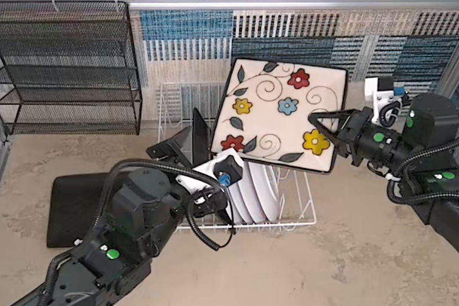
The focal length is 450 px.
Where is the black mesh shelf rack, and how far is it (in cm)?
(55, 67), 111.7 cm
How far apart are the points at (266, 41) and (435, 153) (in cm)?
57.4
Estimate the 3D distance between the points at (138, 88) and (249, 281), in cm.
54.1
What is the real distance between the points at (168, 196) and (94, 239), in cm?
11.9
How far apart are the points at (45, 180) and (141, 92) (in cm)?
32.5
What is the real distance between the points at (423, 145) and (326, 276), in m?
0.418
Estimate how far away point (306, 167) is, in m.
0.724
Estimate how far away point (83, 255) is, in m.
0.550
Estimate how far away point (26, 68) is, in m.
1.116
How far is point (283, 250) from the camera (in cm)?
99.4
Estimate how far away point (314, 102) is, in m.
0.787
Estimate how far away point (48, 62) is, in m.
1.116
